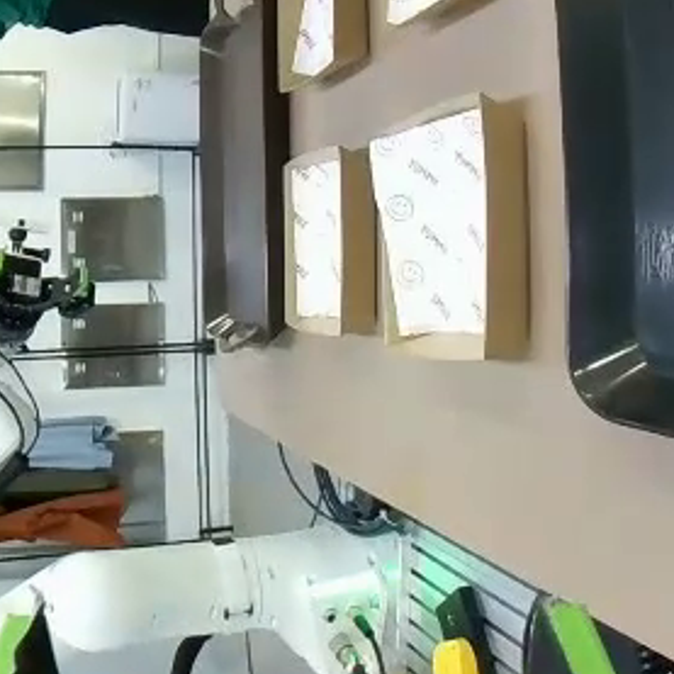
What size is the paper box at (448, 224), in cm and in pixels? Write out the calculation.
True size ≈ 14.8 cm
Endpoints: (448, 105), (448, 358)
Size in pixels = 358 - 105 = 253 px
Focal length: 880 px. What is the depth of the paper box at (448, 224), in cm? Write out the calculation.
Depth = focal length · true size / size in pixels = 880 · 14.8 / 253 = 51.5 cm
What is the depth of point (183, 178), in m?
4.385
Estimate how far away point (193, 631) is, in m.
0.960
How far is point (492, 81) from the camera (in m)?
0.480
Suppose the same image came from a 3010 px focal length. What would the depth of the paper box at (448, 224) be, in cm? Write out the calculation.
Depth = focal length · true size / size in pixels = 3010 · 14.8 / 253 = 176.1 cm
